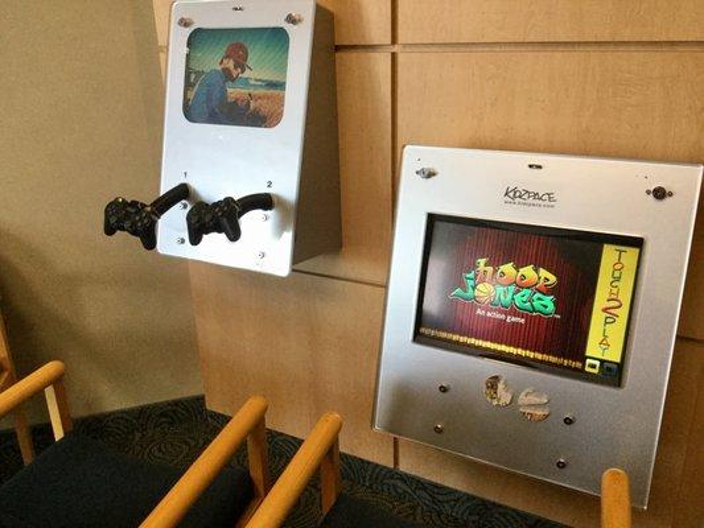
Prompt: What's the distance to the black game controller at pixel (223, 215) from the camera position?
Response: Roughly 198.6cm.

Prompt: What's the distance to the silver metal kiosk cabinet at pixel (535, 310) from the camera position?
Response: Roughly 197.2cm.

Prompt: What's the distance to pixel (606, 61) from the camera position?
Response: Roughly 186.2cm.

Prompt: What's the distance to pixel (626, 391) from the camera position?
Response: Roughly 191.2cm.

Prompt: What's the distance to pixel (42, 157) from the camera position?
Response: Roughly 253.7cm.

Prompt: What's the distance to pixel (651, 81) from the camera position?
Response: Roughly 184.5cm.

